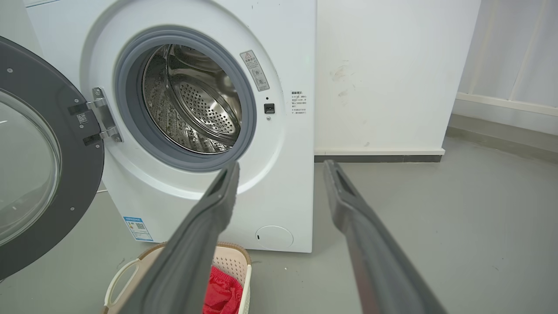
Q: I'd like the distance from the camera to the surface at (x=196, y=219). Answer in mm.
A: 83 mm
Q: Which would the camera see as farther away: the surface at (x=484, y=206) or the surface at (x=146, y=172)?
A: The surface at (x=484, y=206)
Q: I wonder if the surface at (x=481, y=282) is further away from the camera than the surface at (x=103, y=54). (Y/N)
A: Y
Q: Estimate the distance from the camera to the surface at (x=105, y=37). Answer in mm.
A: 452 mm
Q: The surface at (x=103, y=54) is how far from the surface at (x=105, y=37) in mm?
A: 38 mm
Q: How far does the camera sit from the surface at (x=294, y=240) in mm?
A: 648 mm
